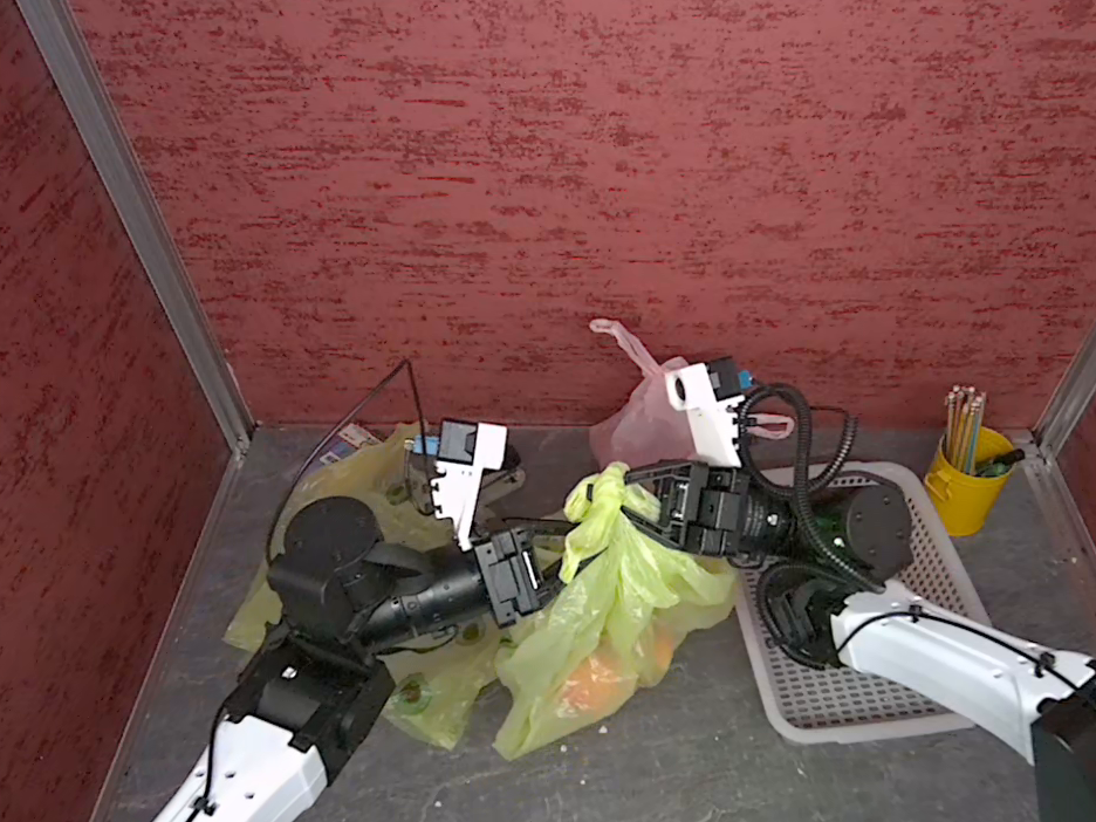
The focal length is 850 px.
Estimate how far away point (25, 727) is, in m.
0.813
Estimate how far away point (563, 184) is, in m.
0.967
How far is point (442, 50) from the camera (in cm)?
85.0
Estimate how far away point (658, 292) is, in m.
1.082
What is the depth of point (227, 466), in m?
1.245
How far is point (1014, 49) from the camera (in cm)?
85.4
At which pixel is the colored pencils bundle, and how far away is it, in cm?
(965, 405), 102.4 cm
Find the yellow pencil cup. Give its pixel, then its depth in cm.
(970, 504), 107.1 cm
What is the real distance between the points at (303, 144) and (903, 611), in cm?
79.4
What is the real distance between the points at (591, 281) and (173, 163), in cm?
49.2
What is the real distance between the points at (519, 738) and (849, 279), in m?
0.697
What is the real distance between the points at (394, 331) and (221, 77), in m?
0.347
